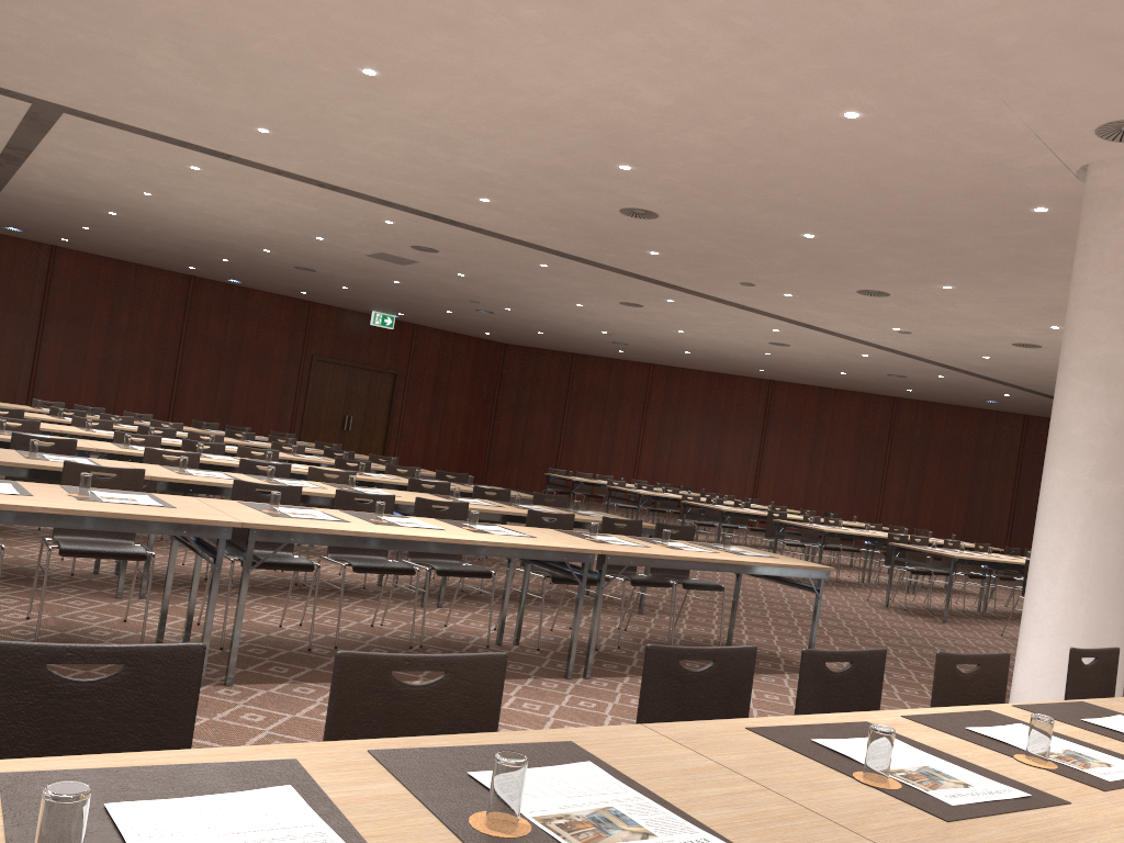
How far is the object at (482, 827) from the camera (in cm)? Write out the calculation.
Edge pixels: (468, 820), (531, 831)
Real size ≈ 10.2 cm
Size in pixels = √((531 − 468)² + (831 − 820)²) = 64 px
Focal length ≈ 970 px
Distance = focal length × real size / size in pixels = 970 × 10.2 / 64 = 154.6 cm
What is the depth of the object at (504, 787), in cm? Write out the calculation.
Edge pixels: (512, 751), (501, 833)
Real size ≈ 13.3 cm
Size in pixels = √((512 − 501)² + (833 − 751)²) = 83 px
Distance = focal length × real size / size in pixels = 970 × 13.3 / 83 = 155.4 cm
